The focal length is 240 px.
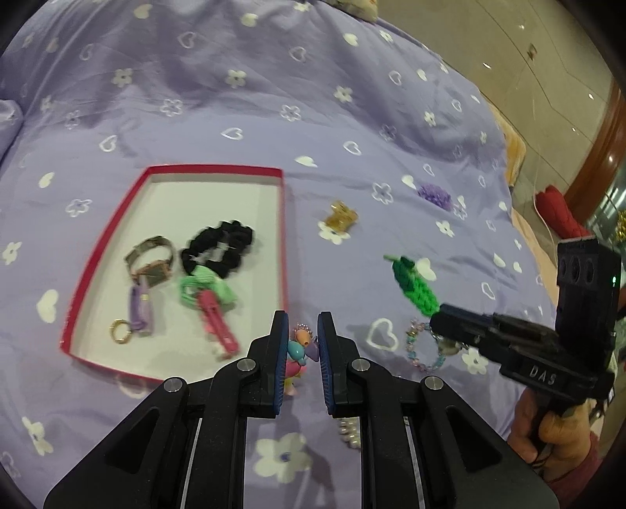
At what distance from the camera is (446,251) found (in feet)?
1.171

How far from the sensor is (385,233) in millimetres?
340

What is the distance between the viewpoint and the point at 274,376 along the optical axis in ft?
0.253

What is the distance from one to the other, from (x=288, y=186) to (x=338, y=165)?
0.124 m

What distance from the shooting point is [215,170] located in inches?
12.70

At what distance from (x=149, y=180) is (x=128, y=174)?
43mm

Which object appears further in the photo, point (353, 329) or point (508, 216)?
point (508, 216)

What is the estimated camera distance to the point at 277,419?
0.158 m

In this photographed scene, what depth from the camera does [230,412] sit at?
0.184 ft

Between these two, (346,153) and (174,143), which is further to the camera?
(346,153)

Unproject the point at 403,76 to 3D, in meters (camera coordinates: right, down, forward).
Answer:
(0.257, -0.461, 0.444)

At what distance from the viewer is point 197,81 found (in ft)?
1.133

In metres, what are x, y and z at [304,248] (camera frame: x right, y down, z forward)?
(0.003, -0.012, 0.288)

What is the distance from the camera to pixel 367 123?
50.1 cm

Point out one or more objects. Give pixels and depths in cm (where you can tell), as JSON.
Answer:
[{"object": "bedspread", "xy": [273, 98], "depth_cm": 42.6}, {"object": "pearl bracelet", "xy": [351, 430]}, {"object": "purple scrunchie", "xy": [433, 195], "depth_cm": 42.8}, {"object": "multicoloured bead bracelet", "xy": [297, 354]}, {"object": "lilac keyring strap", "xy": [136, 312]}, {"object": "pastel bead bracelet", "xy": [424, 346]}]

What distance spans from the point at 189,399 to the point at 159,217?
271mm

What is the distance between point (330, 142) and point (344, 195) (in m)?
0.163

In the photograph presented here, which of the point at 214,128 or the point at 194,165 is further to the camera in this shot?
the point at 214,128
